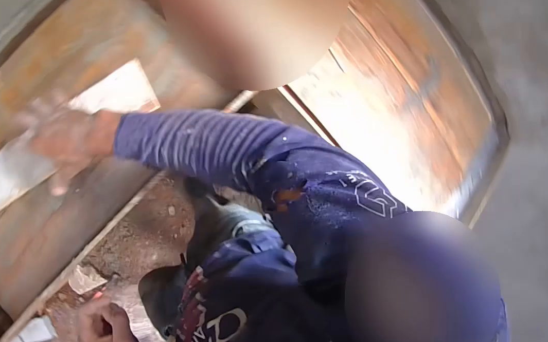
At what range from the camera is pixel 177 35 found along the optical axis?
23.07 inches

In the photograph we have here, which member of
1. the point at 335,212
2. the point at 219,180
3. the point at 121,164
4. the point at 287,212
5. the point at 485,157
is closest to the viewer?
the point at 335,212

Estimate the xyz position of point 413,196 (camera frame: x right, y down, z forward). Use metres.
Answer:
(0.319, 0.063, 0.666)

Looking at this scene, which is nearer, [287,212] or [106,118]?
[287,212]

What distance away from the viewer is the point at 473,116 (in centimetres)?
71.6

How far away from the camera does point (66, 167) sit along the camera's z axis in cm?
36.7

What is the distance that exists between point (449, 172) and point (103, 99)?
0.772 metres

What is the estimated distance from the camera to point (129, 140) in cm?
33.9

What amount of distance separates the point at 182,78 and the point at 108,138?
29.7 cm

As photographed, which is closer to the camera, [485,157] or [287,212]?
[287,212]

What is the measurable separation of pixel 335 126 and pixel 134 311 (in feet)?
4.164

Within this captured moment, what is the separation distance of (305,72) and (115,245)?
3.840 feet

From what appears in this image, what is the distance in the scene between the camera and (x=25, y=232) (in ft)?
1.716

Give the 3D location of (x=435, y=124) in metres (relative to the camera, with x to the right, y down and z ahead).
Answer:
(0.388, -0.099, 0.673)

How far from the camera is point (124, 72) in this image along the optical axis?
1.646 feet

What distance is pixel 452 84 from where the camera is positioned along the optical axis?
0.689m

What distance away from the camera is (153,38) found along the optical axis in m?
0.576

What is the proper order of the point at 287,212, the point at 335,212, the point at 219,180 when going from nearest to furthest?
the point at 335,212 < the point at 287,212 < the point at 219,180

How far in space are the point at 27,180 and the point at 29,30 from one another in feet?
1.119

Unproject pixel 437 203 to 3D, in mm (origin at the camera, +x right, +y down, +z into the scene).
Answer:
(394, 84, 682)

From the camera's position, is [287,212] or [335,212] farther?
[287,212]

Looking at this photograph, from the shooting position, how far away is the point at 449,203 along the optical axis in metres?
0.698

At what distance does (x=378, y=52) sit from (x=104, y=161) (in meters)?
0.617
